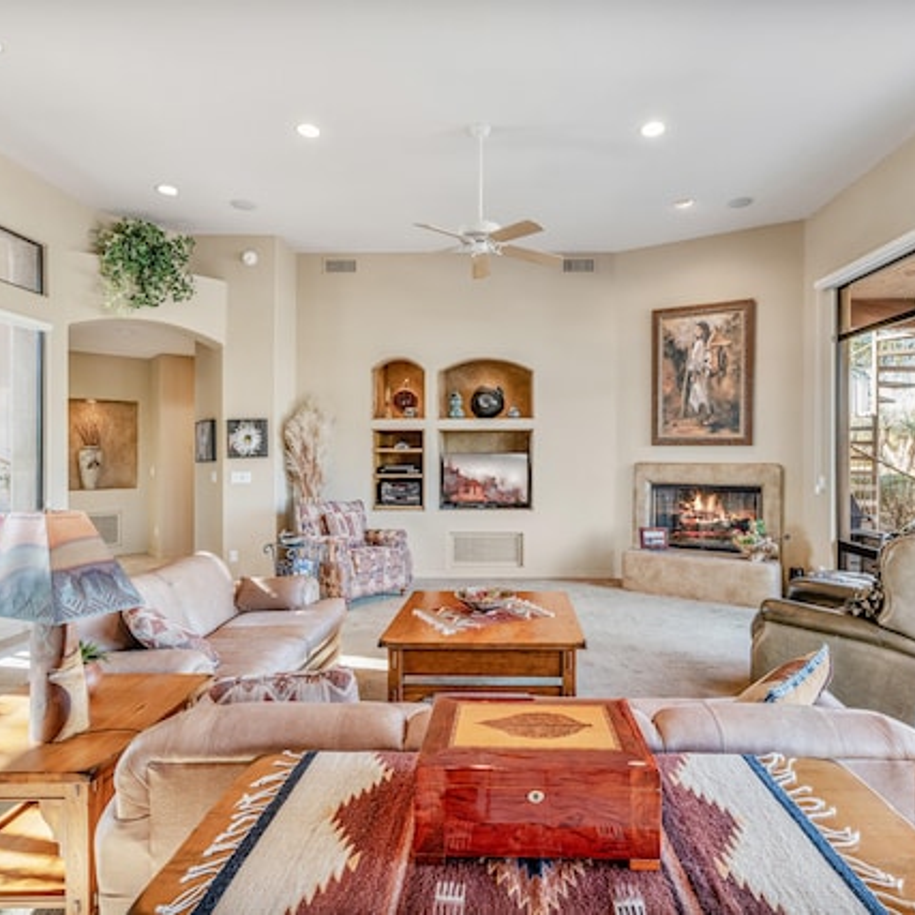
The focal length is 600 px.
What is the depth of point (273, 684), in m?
1.571
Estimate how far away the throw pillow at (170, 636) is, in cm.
251.0
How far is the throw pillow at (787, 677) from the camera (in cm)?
169.5
